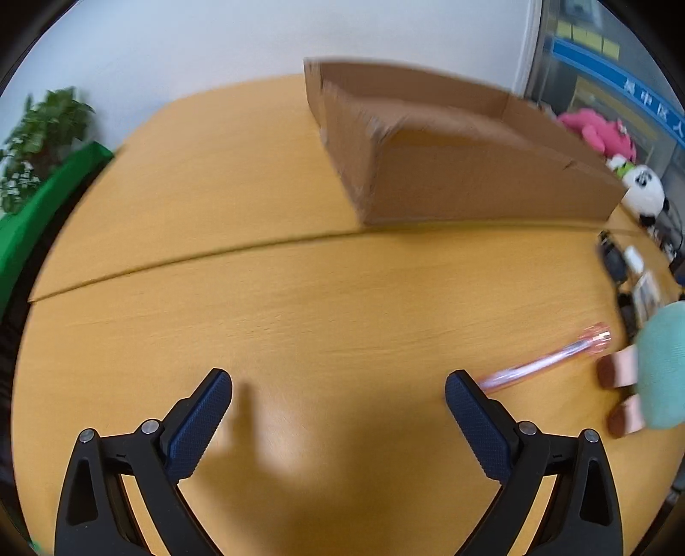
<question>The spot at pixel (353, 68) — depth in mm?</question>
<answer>about 309mm</answer>
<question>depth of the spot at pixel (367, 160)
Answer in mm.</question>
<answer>about 132mm</answer>
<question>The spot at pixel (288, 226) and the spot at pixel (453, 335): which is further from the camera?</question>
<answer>the spot at pixel (288, 226)</answer>
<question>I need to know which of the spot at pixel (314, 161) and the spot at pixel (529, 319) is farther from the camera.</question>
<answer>the spot at pixel (314, 161)</answer>
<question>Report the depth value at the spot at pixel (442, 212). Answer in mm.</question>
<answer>about 170mm</answer>
